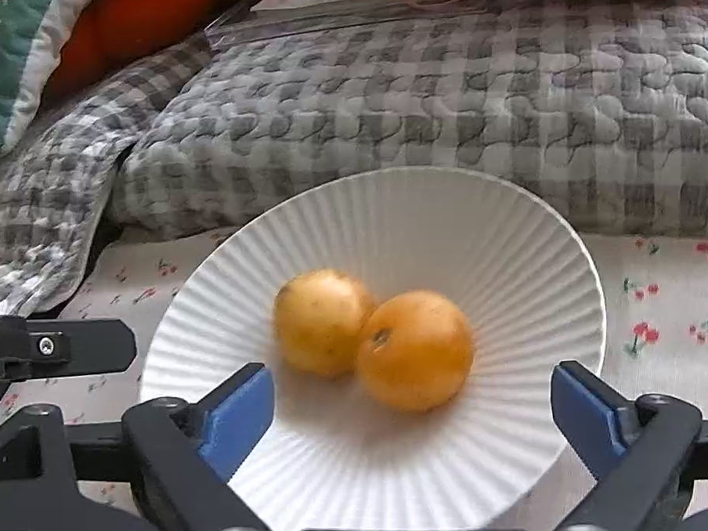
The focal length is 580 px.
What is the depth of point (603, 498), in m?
0.065
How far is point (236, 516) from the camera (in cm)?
6.1
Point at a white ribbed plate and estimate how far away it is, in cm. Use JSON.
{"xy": [340, 459], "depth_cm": 23.3}
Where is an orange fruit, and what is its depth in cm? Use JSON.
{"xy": [414, 360], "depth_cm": 22.5}
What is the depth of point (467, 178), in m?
0.296
